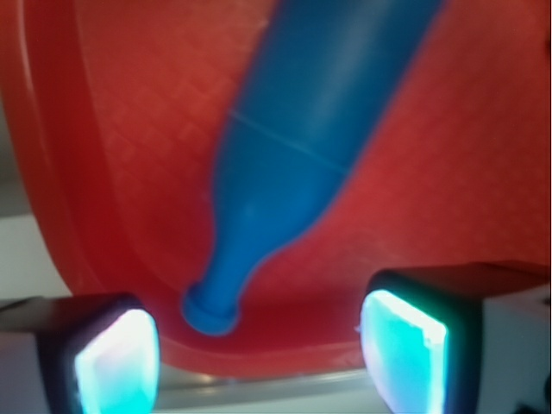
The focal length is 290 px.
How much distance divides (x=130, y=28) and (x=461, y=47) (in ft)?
0.333

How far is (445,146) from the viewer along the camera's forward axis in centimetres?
9.4

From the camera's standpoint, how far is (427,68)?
3.36 inches

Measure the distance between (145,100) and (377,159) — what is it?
7.6cm

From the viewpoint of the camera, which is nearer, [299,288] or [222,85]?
[222,85]

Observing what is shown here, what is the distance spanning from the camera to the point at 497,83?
88 mm

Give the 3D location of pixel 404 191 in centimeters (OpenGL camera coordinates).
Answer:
(5.0, 0.7, -9.8)

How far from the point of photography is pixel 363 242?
0.339 feet

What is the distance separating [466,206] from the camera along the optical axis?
0.332ft

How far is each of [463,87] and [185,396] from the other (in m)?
0.166

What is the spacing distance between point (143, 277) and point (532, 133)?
151mm

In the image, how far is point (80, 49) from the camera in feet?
0.257

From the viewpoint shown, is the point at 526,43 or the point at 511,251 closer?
the point at 526,43

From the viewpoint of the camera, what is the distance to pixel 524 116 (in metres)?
0.091

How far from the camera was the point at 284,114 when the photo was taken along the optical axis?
2.99 inches

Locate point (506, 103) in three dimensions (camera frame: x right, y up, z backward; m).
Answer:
(0.084, 0.037, -0.090)
